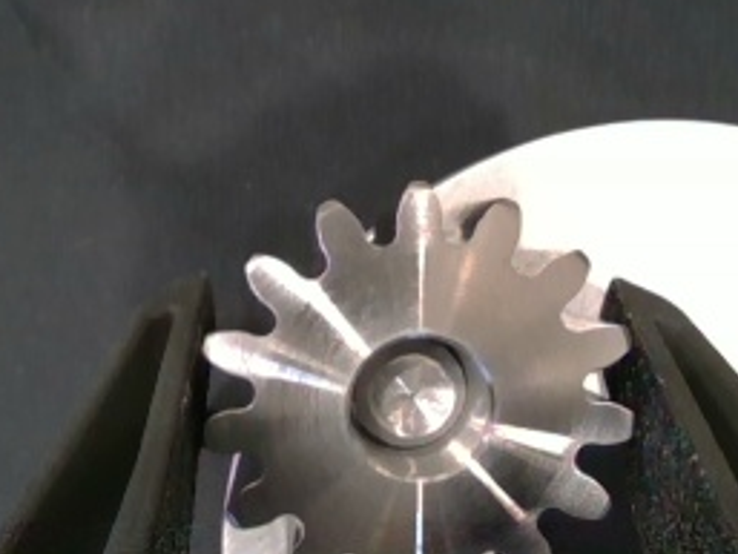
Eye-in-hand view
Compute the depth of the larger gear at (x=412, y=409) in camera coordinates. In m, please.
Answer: About 0.107 meters.
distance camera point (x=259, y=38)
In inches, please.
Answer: About 6.0 inches.
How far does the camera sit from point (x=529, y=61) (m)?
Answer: About 0.158 meters.
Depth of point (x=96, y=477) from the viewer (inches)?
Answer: About 3.4 inches.
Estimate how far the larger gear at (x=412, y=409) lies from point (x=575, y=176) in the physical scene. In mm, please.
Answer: About 63 millimeters.
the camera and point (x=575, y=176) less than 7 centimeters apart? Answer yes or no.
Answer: No.
